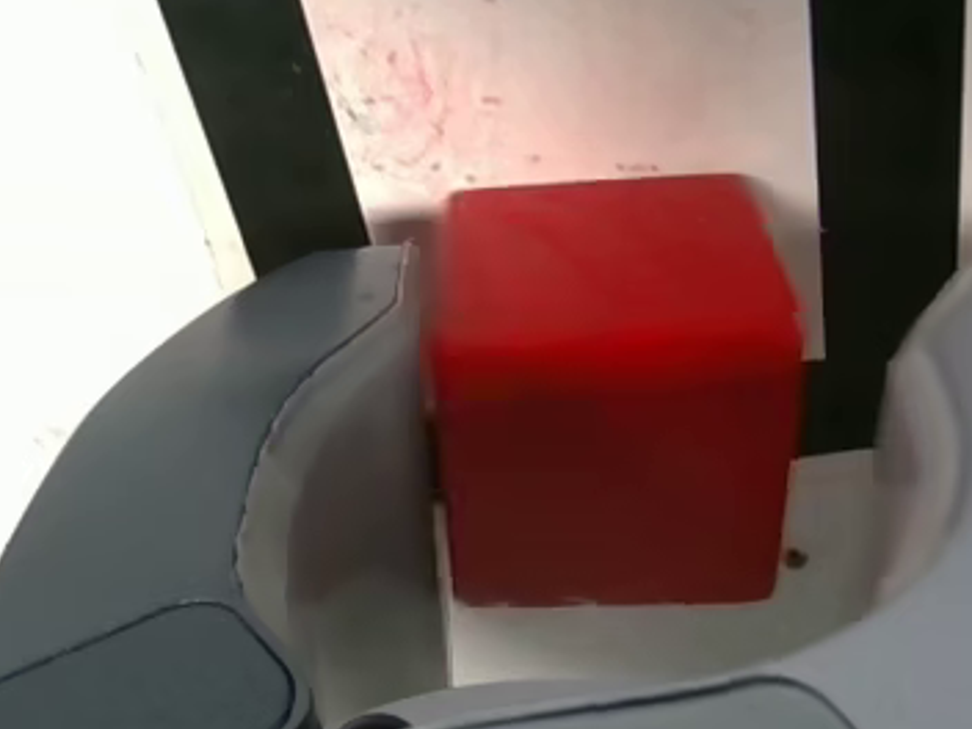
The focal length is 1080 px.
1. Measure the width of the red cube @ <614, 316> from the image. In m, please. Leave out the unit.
0.038
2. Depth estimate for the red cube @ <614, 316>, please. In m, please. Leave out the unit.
0.115
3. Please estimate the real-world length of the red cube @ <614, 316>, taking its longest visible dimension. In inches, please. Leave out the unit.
2.1
